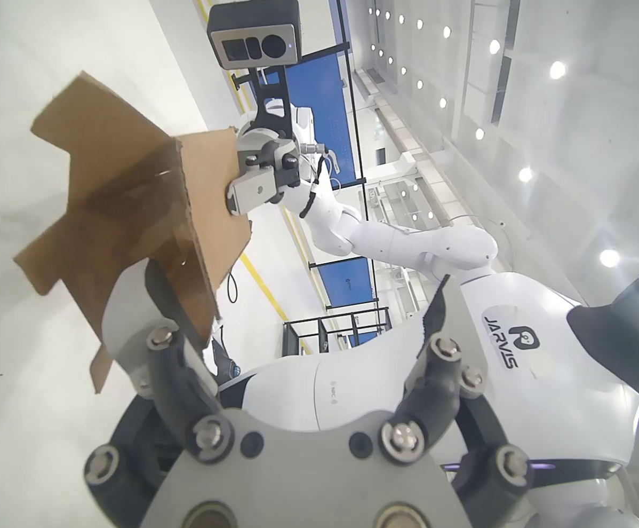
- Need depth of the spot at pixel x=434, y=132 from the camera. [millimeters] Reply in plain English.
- From the lens, the spot at pixel x=434, y=132 is about 5622 millimeters away.
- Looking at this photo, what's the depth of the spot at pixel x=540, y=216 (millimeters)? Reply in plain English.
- The spot at pixel x=540, y=216 sits 3869 millimeters from the camera.
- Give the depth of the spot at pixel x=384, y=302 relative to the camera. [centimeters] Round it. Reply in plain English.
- Seen from the camera, the spot at pixel x=384, y=302 lies at a depth of 509 centimeters.
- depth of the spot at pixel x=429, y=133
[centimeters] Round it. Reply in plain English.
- Seen from the camera, the spot at pixel x=429, y=133 lies at a depth of 573 centimeters.
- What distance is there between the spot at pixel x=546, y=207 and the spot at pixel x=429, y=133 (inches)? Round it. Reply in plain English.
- A straight line from the spot at pixel x=546, y=207 to the spot at pixel x=429, y=133 would be 120 inches long.
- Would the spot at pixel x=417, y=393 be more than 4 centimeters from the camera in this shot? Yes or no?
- Yes.
